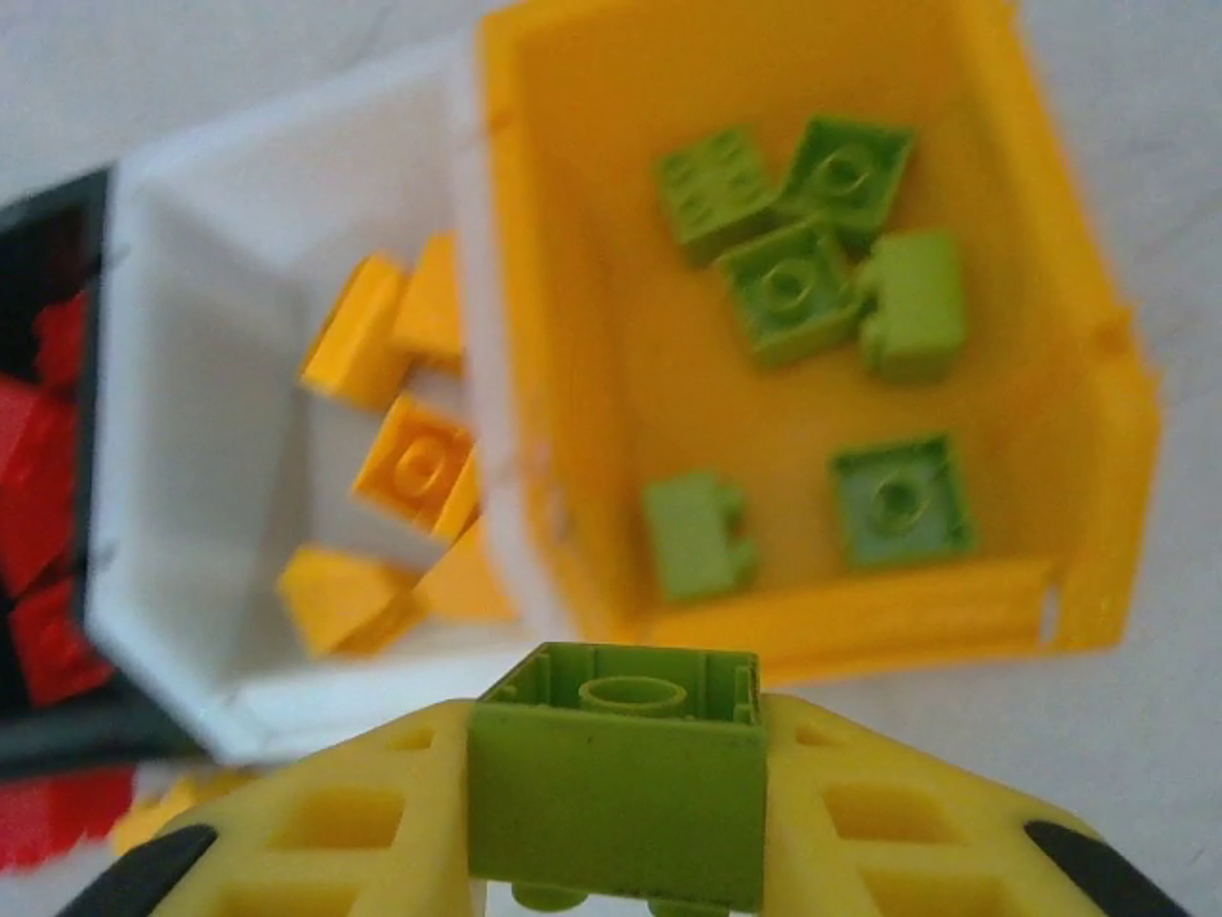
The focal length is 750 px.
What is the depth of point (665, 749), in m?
0.07
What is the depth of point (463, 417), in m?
0.26
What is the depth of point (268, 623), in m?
0.23
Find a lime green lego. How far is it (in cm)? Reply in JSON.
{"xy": [615, 753], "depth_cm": 7.2}
